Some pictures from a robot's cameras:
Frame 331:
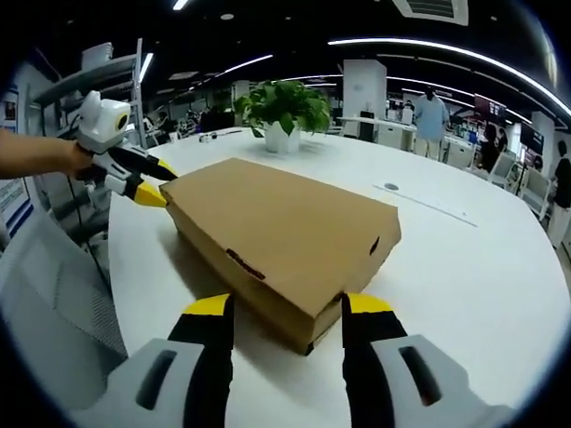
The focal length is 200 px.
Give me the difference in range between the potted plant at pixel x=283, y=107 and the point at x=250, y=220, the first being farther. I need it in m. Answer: In this image, the potted plant at pixel x=283, y=107 is behind the point at x=250, y=220 by roughly 0.423m.
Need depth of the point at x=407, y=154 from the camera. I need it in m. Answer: The distance between the lens and the point at x=407, y=154 is 0.768m.
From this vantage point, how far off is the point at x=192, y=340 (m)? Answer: From where the picture was taken, the point at x=192, y=340 is about 0.062m away.
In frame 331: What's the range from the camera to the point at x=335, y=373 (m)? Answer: The camera's distance to the point at x=335, y=373 comes out to 0.126m.
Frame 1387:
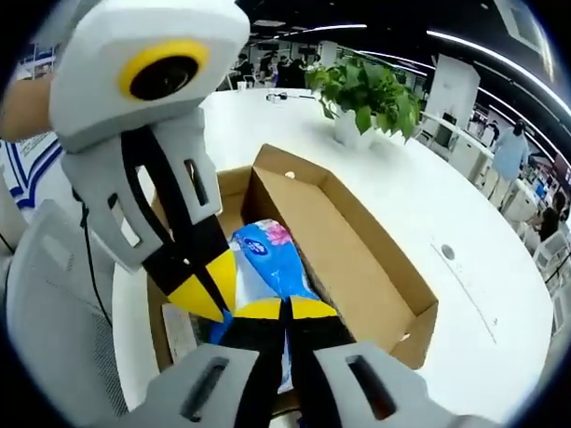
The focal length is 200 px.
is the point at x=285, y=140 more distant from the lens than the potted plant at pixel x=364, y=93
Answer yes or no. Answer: Yes.
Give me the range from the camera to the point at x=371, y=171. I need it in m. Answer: The distance between the lens and the point at x=371, y=171 is 0.487m.
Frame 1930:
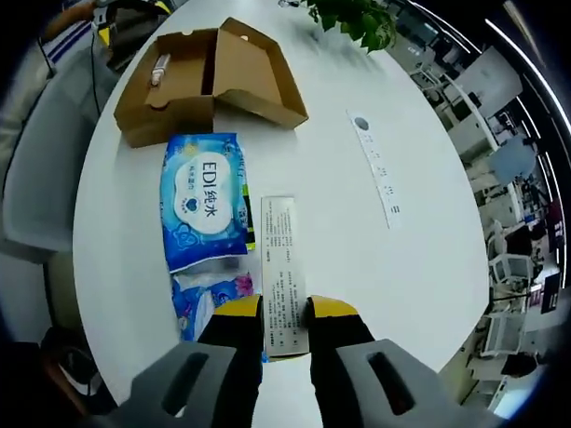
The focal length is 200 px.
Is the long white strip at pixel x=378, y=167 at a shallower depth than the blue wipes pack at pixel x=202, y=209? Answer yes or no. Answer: No.
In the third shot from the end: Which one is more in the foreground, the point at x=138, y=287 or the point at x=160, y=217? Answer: Of the point at x=138, y=287 and the point at x=160, y=217, nearest the camera position is the point at x=138, y=287.
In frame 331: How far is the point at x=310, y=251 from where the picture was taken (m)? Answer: The point at x=310, y=251 is at a depth of 0.132m.
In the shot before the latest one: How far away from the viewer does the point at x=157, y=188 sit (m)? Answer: The picture puts the point at x=157, y=188 at a depth of 0.091m.
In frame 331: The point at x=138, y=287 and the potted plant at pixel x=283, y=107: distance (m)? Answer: The direct distance between the point at x=138, y=287 and the potted plant at pixel x=283, y=107 works out to 0.636m.
